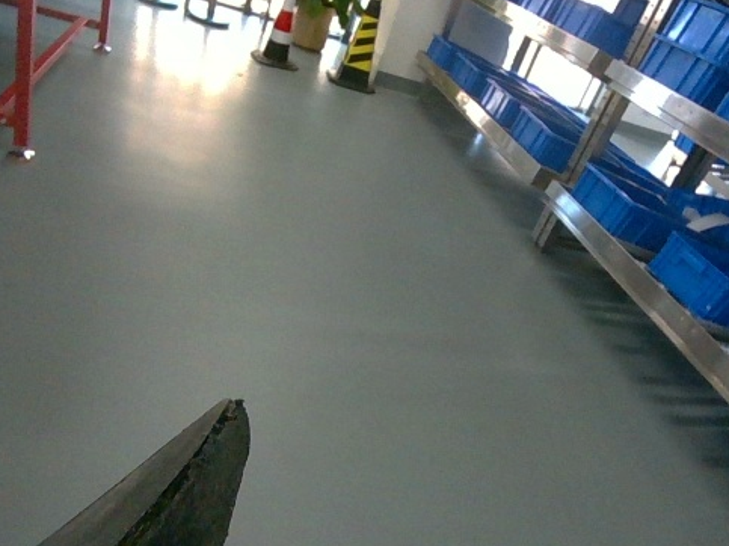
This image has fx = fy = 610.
Euclidean the spot at pixel 646,23–the shelf racks @ 701,136: 2.5 feet
the shelf racks @ 701,136 vs the spot at pixel 169,545 farther: the shelf racks @ 701,136
range to the spot at pixel 643,52: 7.8 feet
the spot at pixel 707,263 depth value: 6.4 feet
less depth (the spot at pixel 646,23 vs the spot at pixel 714,346): the spot at pixel 714,346
the spot at pixel 695,131 camera range: 6.2 feet
